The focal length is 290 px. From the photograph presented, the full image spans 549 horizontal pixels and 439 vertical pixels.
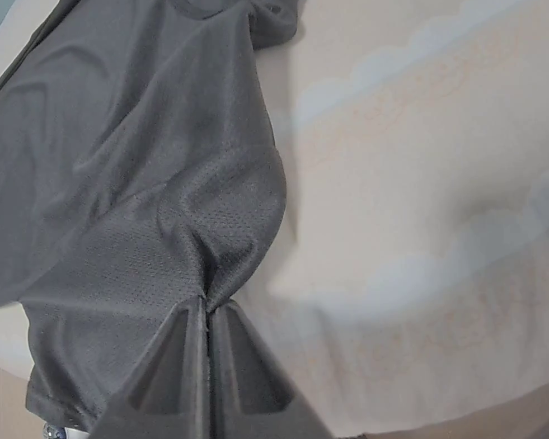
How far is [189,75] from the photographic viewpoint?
120mm

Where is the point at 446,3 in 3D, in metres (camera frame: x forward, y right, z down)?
(0.100, 0.082, -0.086)

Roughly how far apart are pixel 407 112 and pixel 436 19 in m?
0.049

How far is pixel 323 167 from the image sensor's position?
0.351 feet

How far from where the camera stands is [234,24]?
111 millimetres

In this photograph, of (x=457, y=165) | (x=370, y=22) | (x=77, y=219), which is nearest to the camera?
(x=457, y=165)

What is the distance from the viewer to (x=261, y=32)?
4.76 inches

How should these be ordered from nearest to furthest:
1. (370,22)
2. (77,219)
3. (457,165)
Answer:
(457,165), (370,22), (77,219)

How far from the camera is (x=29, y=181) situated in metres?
0.178

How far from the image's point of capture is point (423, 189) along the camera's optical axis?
0.094 meters

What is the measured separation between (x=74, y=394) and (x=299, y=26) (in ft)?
0.721

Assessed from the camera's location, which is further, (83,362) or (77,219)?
(77,219)

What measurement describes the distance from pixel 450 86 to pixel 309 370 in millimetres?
109

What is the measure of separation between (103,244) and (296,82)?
0.115 metres

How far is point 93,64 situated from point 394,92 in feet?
0.753

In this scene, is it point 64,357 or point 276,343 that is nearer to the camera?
point 276,343

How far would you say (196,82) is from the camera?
0.392 ft

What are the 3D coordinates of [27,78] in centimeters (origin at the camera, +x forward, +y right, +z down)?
(24.5, -30.4, -16.7)

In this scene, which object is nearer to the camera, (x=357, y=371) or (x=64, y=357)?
(x=357, y=371)

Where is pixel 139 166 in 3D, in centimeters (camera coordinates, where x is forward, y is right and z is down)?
(13.0, -6.6, -2.4)

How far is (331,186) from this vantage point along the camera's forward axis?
10.5 cm

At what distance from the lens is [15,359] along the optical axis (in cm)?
15.0

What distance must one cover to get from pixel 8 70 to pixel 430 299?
1.805ft
